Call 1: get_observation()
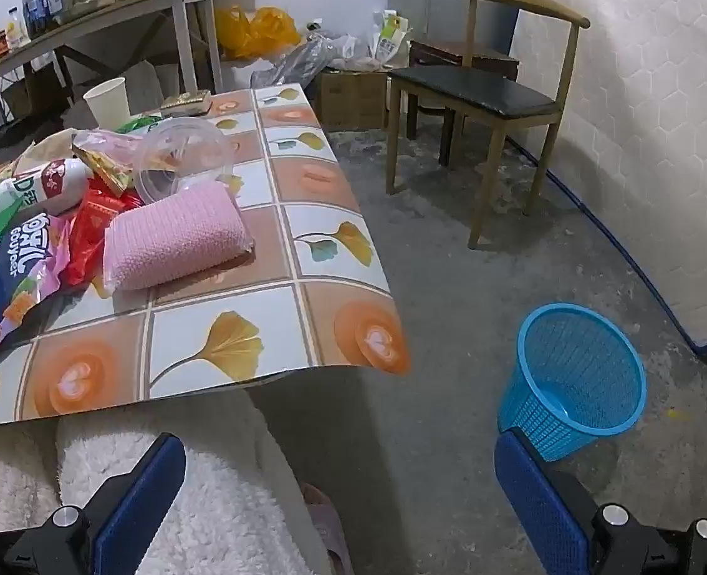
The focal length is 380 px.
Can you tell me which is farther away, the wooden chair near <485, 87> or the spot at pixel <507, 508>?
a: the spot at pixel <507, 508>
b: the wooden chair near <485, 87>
b

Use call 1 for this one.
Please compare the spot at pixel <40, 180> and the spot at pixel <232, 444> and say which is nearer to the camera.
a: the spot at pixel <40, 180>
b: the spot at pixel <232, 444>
b

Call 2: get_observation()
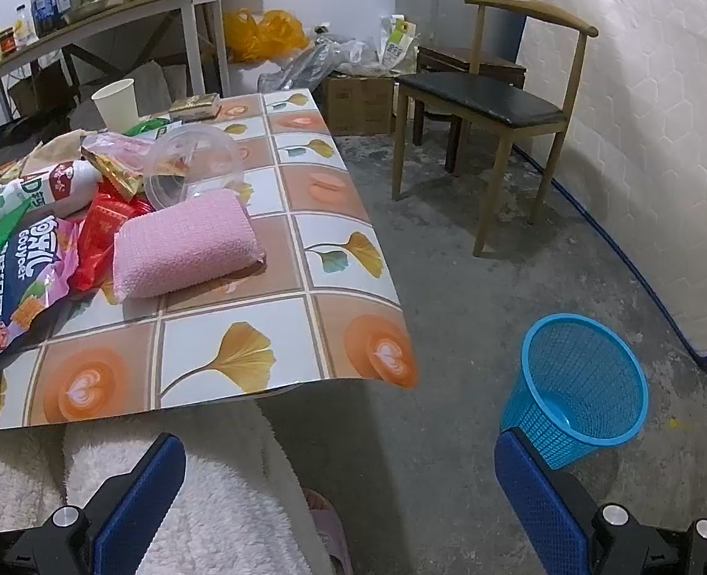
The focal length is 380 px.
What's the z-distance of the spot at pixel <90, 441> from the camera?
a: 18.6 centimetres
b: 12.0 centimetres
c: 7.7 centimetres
a

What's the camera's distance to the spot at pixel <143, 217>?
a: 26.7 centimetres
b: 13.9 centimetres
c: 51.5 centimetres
a

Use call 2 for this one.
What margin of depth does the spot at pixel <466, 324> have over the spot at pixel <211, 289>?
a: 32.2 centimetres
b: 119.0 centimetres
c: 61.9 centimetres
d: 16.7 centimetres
c

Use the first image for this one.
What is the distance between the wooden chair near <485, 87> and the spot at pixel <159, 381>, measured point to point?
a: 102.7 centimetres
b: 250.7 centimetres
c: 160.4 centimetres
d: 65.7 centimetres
a

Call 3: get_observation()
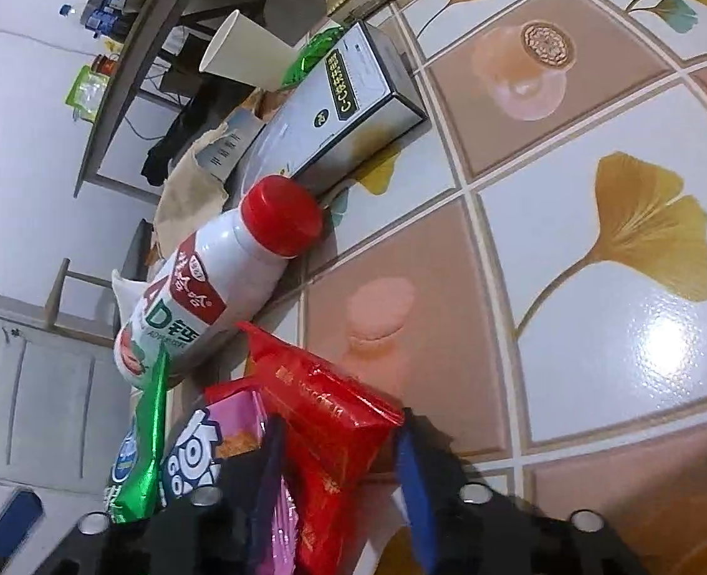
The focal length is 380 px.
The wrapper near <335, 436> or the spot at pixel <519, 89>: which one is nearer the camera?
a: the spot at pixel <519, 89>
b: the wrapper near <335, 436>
b

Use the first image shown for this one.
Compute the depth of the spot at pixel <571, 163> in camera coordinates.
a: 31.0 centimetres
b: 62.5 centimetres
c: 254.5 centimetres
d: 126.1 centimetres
d

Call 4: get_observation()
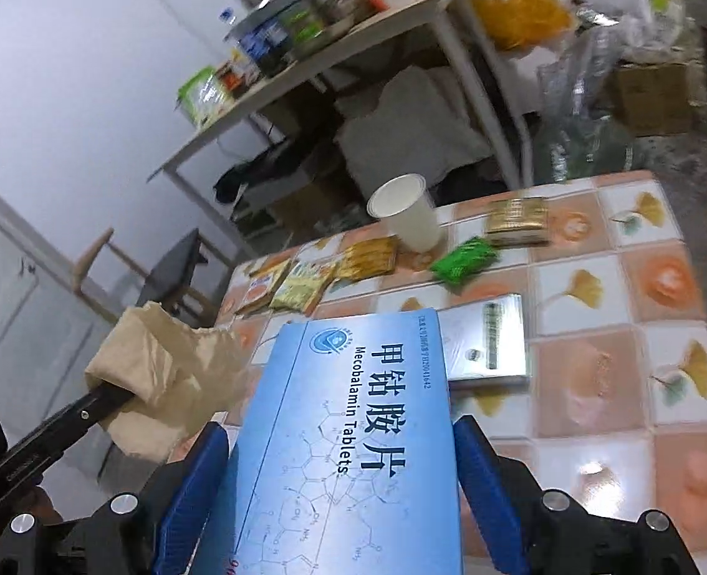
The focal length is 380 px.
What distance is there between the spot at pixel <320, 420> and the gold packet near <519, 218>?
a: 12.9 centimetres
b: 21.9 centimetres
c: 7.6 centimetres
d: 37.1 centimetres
d

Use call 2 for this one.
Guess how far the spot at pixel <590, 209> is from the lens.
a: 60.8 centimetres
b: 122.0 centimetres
b

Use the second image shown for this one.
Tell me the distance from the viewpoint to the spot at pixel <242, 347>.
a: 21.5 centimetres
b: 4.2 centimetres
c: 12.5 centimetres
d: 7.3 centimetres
a

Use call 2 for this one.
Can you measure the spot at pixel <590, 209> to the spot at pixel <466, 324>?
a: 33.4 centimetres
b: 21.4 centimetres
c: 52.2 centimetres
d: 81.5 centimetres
d

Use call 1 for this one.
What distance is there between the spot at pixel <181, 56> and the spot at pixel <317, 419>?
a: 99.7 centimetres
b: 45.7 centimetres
a

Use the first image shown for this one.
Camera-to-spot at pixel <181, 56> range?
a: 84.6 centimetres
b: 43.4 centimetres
a

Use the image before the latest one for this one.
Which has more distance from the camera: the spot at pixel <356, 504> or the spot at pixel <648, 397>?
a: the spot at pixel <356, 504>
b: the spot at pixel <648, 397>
a

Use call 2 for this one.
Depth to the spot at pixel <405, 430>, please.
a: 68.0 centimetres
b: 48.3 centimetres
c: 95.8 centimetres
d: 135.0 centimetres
a

